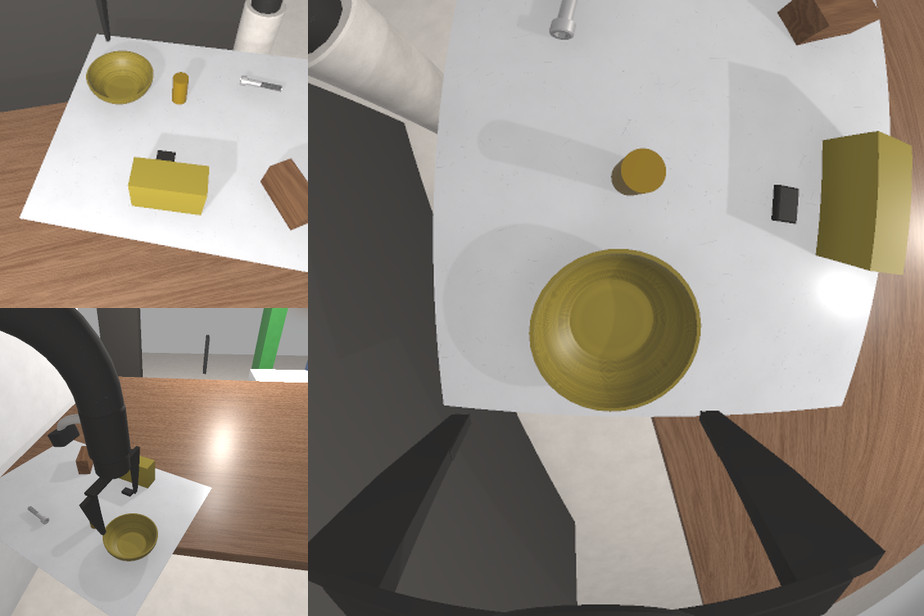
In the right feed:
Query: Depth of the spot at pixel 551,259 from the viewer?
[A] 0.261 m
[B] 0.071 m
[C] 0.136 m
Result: A
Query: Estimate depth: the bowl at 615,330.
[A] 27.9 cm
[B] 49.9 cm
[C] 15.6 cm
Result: A
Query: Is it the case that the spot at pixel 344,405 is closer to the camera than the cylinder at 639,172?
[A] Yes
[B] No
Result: B
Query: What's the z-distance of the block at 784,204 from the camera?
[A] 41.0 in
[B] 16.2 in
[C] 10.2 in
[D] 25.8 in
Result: C
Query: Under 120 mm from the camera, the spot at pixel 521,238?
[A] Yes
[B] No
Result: B
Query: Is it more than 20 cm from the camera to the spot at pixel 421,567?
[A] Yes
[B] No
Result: A
